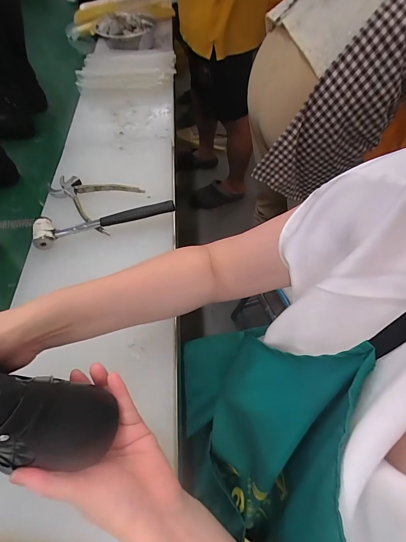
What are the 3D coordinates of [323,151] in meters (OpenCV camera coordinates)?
(0.273, -0.272, 0.694)

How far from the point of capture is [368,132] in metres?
0.648

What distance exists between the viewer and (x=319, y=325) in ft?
0.897

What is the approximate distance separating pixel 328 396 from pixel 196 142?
178.0 cm

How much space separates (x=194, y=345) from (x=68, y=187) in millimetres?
387

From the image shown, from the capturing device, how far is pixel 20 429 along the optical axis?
0.196 m

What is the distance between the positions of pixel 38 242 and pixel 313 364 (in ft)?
1.477

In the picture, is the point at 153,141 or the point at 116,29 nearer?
the point at 153,141

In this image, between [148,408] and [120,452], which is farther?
[148,408]

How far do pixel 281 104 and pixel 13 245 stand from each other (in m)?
0.858

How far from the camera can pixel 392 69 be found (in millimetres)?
564

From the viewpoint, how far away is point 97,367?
0.265 m

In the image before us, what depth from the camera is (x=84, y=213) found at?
555 millimetres

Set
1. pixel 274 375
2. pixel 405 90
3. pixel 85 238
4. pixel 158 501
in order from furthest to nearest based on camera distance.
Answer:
pixel 405 90 → pixel 85 238 → pixel 274 375 → pixel 158 501

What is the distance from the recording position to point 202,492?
0.438m

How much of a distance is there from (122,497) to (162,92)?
2.811ft

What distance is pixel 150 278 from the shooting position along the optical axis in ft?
1.097

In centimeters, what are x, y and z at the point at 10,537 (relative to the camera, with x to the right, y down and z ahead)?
(-19.1, 26.4, 30.4)

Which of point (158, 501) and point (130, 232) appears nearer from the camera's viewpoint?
point (158, 501)

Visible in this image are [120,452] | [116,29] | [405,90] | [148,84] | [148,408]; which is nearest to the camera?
[120,452]

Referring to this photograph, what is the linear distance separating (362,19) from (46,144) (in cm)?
73.9

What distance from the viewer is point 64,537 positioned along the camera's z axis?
30.0cm

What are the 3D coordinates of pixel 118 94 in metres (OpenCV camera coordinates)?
(-0.206, -0.431, 0.749)
